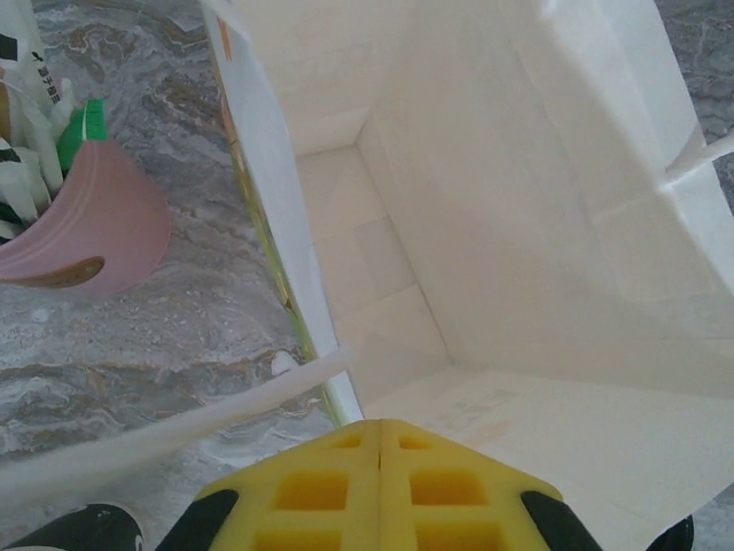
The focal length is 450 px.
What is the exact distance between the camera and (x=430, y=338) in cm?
37.4

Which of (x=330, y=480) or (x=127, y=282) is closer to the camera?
(x=330, y=480)

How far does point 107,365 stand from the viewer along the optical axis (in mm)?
330

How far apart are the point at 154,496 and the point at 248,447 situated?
73 millimetres

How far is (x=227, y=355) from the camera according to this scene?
13.61 inches

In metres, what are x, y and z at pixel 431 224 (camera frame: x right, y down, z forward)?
(0.043, -0.037, 0.327)

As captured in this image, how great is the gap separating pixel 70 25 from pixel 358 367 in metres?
0.358

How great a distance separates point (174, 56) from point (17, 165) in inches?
10.93

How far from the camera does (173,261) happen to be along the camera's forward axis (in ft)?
1.140

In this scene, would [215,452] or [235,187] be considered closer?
[215,452]

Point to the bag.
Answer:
(493, 264)

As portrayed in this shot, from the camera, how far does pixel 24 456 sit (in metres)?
0.314

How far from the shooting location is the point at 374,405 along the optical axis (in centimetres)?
35.3

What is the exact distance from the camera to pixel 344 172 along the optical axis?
377 mm

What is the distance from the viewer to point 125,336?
0.335 m

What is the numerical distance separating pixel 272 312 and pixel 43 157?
208 mm

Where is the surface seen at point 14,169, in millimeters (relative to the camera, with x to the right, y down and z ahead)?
(-112, -33, 139)

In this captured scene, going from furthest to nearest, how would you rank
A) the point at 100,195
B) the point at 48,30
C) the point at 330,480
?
the point at 48,30
the point at 100,195
the point at 330,480
